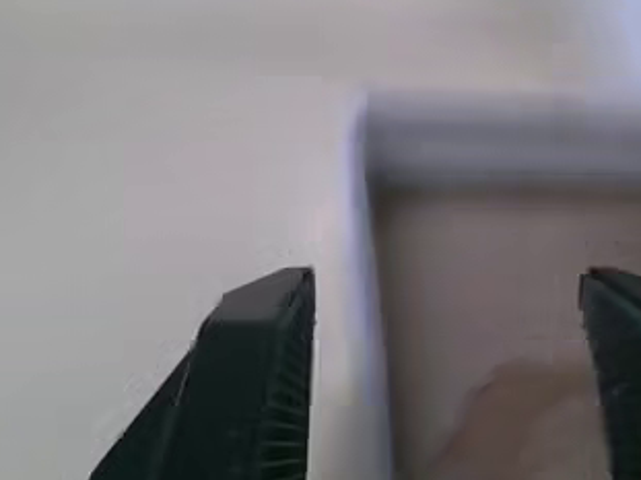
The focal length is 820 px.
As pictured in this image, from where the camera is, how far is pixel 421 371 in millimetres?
127

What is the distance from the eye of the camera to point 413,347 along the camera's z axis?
0.426ft

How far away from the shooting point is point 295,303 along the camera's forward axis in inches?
3.59

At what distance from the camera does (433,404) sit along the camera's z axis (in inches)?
4.88

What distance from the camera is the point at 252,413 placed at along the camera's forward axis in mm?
68

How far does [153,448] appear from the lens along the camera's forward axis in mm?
67

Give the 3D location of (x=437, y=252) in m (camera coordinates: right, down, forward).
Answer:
(0.020, 0.002, 0.140)

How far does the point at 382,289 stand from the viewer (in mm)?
135

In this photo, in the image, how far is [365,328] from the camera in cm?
13.1

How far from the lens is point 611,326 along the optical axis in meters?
0.089
